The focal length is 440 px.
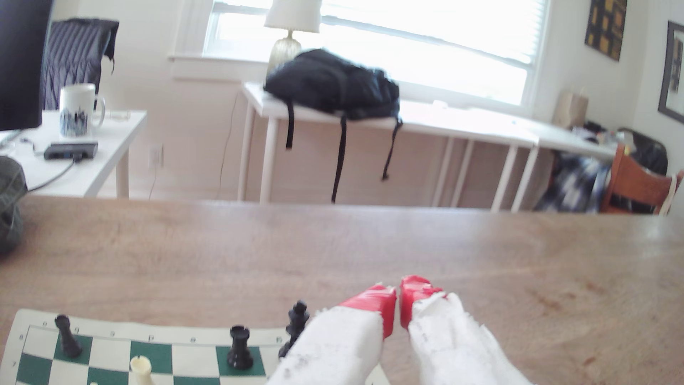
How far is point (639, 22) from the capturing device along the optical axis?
2556mm

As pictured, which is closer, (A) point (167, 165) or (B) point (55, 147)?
(B) point (55, 147)

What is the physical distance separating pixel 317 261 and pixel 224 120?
1814 mm

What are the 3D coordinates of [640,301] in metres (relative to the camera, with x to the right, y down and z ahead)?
(0.430, 0.154, 0.520)

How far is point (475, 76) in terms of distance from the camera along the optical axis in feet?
8.046

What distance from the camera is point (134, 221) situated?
18.60 inches

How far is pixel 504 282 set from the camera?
0.518m

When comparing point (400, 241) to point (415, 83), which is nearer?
point (400, 241)

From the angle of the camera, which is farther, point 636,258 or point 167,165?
point 167,165

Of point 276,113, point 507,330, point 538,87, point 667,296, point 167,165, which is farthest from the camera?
point 538,87

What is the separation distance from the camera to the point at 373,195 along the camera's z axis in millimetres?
2581

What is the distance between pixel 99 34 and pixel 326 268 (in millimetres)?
1236

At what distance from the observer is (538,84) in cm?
255.4

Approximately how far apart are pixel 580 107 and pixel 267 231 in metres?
2.676

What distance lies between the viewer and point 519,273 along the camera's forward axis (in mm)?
549

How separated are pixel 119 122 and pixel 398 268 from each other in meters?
0.805

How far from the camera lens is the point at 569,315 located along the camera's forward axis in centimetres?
46.5

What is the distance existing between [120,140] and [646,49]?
11.821 ft

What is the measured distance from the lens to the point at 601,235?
763 millimetres

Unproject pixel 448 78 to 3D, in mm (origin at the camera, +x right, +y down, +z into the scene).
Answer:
(515, -713, 2414)

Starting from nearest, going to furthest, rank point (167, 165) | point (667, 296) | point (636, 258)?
point (667, 296) → point (636, 258) → point (167, 165)

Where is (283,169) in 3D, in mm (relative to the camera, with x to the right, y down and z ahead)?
(-409, -175, 2352)

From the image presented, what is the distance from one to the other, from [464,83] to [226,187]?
147.0cm
